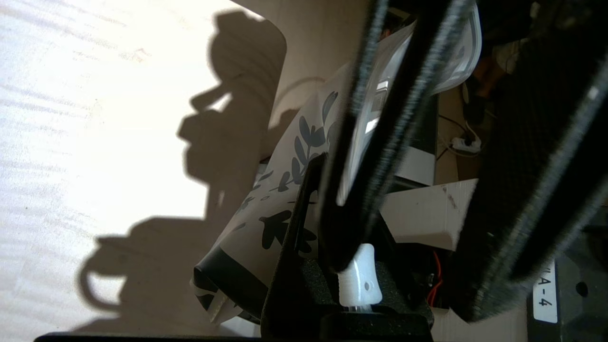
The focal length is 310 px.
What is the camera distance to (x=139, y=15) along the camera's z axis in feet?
0.80

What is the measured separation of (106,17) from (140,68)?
45 mm

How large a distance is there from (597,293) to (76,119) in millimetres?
341

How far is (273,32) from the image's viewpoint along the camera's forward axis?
295 millimetres

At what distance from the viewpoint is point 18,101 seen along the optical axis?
19.9 centimetres

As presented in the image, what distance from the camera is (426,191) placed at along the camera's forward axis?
27.4cm

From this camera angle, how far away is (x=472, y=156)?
5.170 feet

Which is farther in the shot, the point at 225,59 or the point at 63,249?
the point at 225,59

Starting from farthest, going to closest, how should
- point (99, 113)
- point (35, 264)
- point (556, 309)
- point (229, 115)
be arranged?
point (229, 115)
point (99, 113)
point (35, 264)
point (556, 309)

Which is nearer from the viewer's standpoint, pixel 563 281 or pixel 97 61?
pixel 563 281

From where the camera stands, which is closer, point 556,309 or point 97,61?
point 556,309

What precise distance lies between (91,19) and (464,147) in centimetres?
165.0

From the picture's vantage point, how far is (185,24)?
25.7cm

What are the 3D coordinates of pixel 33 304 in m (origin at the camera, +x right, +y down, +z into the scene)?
(-0.162, 0.077, 0.184)

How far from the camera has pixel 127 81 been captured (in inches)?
9.04

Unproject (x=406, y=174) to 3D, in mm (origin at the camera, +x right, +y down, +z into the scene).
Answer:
(151, -3, 452)

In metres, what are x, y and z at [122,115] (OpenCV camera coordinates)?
(-0.132, -0.044, 0.224)

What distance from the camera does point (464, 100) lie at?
163.8 centimetres

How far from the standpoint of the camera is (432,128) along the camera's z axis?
505 millimetres

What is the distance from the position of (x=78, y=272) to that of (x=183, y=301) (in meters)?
0.07

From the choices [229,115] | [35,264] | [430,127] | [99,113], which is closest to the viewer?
[35,264]

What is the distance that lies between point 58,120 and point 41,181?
0.138ft

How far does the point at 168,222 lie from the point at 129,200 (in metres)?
0.03
